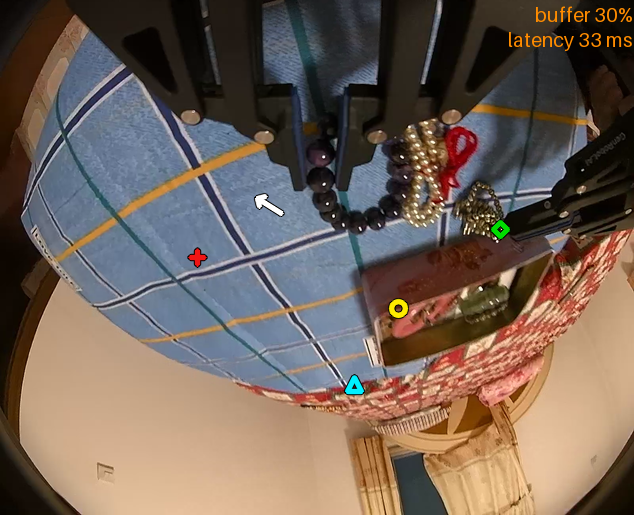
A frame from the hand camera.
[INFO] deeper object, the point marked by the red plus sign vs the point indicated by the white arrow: the point marked by the red plus sign
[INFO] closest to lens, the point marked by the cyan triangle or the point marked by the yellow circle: the point marked by the yellow circle
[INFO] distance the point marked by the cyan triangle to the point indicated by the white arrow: 47.1 cm
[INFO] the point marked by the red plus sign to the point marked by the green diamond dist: 23.2 cm
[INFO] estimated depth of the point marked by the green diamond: 14.7 cm
